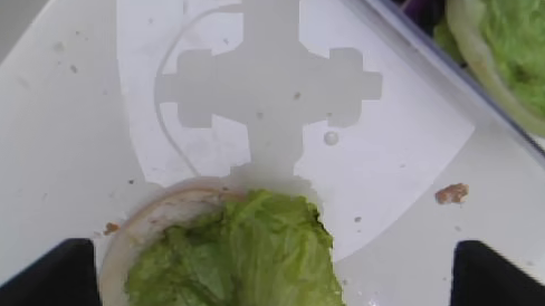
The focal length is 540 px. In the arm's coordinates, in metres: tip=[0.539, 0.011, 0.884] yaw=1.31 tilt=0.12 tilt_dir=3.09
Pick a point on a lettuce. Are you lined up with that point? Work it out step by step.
Lettuce: at (236, 293)
Spot straight below the gripper: (279, 143)
Error right in the image ≈ -0.015 m
Error up in the image ≈ -0.049 m
Image right, in the arm's axes = (cos(yaw), sin(yaw)) = (cos(1.31), sin(1.31)) = (0.258, 0.966)
Image up, in the arm's axes = (-sin(yaw), cos(yaw)) = (-0.966, 0.258)
Move = error right · image right + error up · image up = -0.015 · (0.258, 0.966) + (-0.049) · (-0.966, 0.258) = (0.043, -0.027) m
Target = tip + move = (0.539, 0.011) + (0.043, -0.027) = (0.582, -0.016) m
Distance to move = √(0.043² + (-0.027)²) = 0.051 m
Lined up (within 0.02 m)? 0.051 ≥ 0.02, so no
